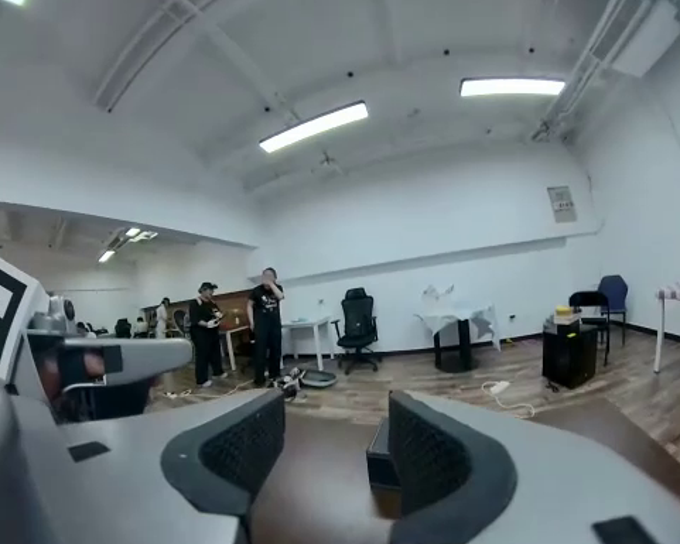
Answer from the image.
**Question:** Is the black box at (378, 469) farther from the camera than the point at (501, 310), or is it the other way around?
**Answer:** The point at (501, 310).

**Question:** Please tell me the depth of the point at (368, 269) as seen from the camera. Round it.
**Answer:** 3.7 m.

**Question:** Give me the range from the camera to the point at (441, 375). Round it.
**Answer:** 2.4 m.

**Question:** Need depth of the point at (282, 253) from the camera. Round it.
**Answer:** 4.2 m.

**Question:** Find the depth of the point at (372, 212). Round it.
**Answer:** 3.7 m.

